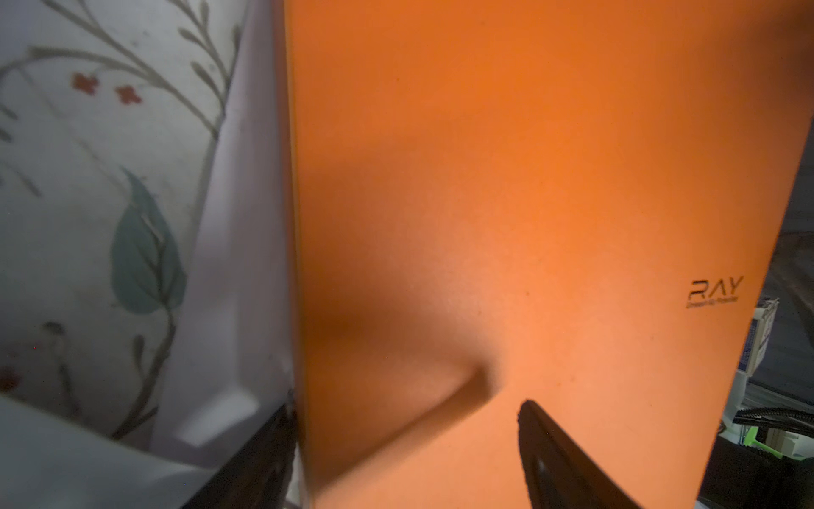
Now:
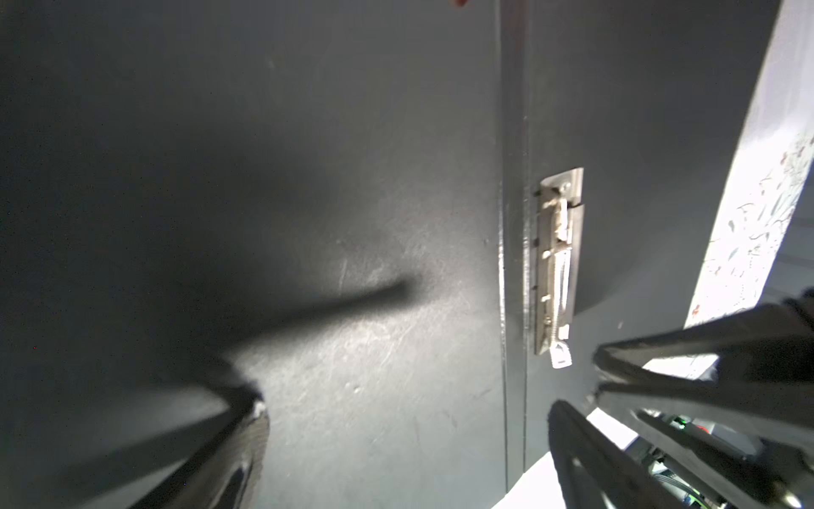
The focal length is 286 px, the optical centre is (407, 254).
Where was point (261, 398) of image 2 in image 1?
moved
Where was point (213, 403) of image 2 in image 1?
moved
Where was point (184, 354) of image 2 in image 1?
moved
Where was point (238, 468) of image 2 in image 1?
on the gripper
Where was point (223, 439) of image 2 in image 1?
on the gripper
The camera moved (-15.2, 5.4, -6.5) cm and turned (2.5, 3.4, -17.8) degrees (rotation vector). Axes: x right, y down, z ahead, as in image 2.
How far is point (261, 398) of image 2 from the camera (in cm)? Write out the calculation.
Match in image 1: it moved, so can't triangulate
Depth ≈ 9.2 cm
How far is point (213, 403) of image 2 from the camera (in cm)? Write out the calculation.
Match in image 1: it moved, so can't triangulate
Depth ≈ 8.5 cm
